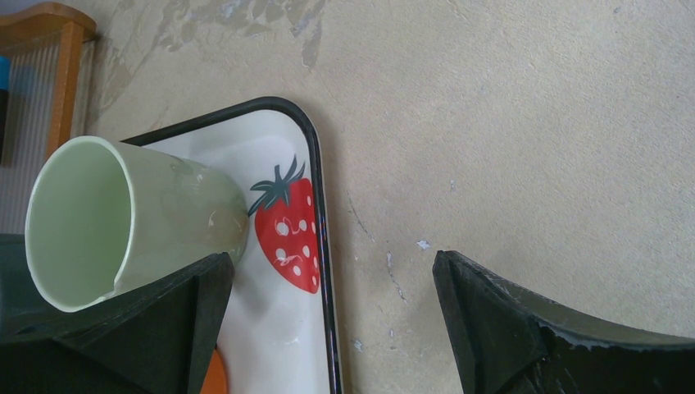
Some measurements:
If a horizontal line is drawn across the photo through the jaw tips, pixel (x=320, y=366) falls below it.
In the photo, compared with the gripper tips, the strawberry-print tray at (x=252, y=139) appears higher.
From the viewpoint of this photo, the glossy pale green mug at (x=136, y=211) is 15.8 cm away.
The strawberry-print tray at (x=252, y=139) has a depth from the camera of 24.3 cm.
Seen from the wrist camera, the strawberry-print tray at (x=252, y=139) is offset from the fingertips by 6.2 cm left.
